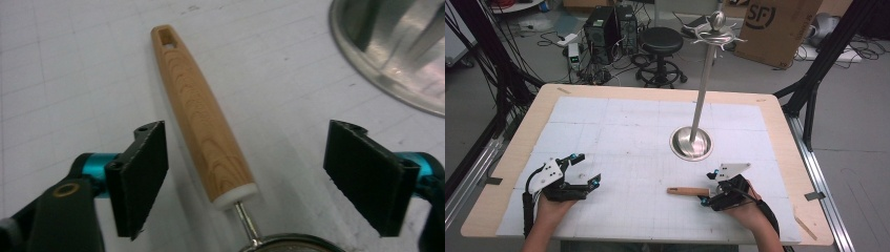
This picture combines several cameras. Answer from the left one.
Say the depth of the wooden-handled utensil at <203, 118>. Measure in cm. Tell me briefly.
10.6 cm.
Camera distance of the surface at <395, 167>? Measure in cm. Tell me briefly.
About 6.0 cm from the camera.
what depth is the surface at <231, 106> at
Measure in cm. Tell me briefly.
Depth: 13.4 cm.
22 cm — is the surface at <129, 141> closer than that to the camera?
yes
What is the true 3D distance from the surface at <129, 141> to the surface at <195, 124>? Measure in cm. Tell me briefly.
roughly 4.2 cm
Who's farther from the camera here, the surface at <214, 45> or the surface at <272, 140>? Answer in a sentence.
The surface at <214, 45> is further away.
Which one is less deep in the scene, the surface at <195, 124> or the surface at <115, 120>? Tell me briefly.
The surface at <195, 124>, I think.
